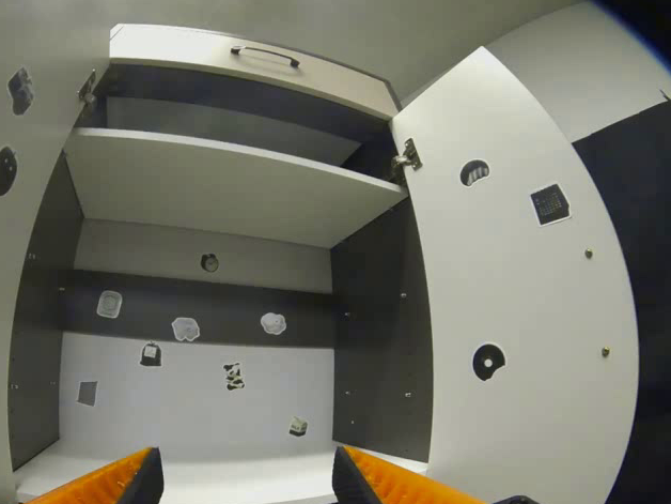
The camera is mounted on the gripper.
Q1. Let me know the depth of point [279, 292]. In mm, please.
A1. 585

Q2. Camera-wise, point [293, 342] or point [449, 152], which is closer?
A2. point [449, 152]

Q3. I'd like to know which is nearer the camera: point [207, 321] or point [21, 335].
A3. point [21, 335]

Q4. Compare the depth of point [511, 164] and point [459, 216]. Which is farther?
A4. point [459, 216]

